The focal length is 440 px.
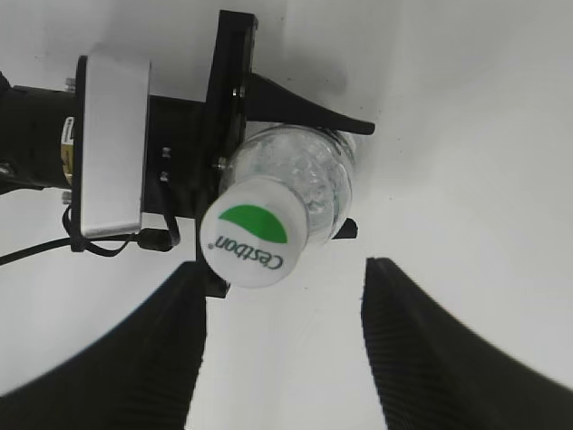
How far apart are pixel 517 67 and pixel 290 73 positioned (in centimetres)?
13.3

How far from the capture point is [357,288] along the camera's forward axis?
0.319m

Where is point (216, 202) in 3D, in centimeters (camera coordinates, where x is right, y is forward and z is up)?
(-2.0, 12.5, 0.3)

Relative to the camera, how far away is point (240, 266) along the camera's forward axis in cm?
12.6

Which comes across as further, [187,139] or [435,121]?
[435,121]

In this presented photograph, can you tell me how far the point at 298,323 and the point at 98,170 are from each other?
0.721ft

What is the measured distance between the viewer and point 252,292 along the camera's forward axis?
340 millimetres

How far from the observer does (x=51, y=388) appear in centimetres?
6.7

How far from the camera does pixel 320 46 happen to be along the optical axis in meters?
0.276

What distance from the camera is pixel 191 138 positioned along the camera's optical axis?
20.7cm

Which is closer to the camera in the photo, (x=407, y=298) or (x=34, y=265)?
(x=407, y=298)

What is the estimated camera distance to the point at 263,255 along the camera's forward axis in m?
0.124

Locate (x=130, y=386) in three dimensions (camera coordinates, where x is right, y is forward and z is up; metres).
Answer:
(-0.023, 0.069, -0.026)

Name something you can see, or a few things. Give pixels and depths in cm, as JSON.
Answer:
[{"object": "cap", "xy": [253, 231], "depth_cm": 12.2}]

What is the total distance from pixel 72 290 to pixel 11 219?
75 millimetres

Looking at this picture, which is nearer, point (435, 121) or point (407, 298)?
point (407, 298)

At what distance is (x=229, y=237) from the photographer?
12.4cm

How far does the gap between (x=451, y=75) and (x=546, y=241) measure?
0.385 ft
